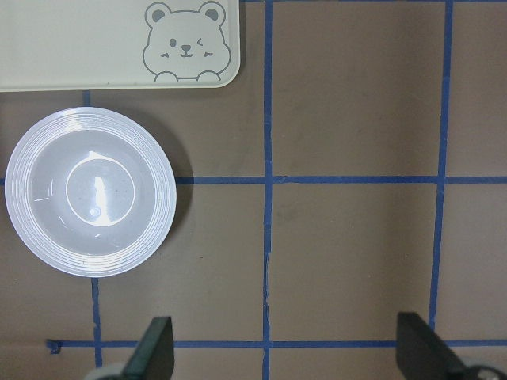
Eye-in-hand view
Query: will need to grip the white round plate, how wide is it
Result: It's about 21.8 centimeters across.
